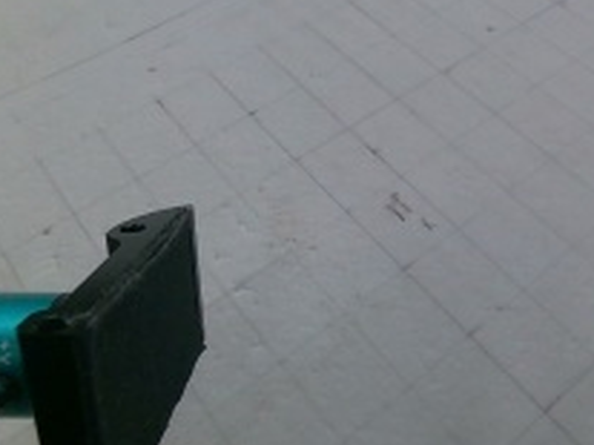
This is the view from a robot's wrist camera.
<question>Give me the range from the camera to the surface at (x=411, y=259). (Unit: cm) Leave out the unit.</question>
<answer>16.2</answer>
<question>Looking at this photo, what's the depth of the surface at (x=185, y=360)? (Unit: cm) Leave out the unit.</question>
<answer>9.6</answer>
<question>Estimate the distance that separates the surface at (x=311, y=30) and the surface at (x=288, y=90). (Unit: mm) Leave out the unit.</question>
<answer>30</answer>
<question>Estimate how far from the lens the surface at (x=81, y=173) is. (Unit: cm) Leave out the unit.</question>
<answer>18.7</answer>
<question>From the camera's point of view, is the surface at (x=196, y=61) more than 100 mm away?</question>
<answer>yes</answer>
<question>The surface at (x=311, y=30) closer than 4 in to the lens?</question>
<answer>no</answer>
